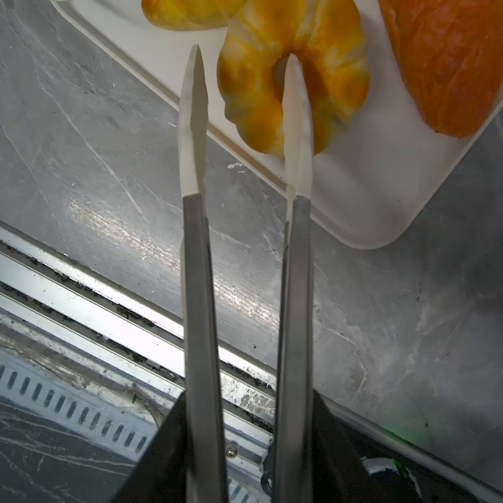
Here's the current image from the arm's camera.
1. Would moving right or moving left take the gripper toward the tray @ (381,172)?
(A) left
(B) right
B
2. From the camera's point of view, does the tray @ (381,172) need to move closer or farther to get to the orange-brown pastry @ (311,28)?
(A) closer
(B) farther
A
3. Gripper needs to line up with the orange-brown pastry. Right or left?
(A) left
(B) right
B
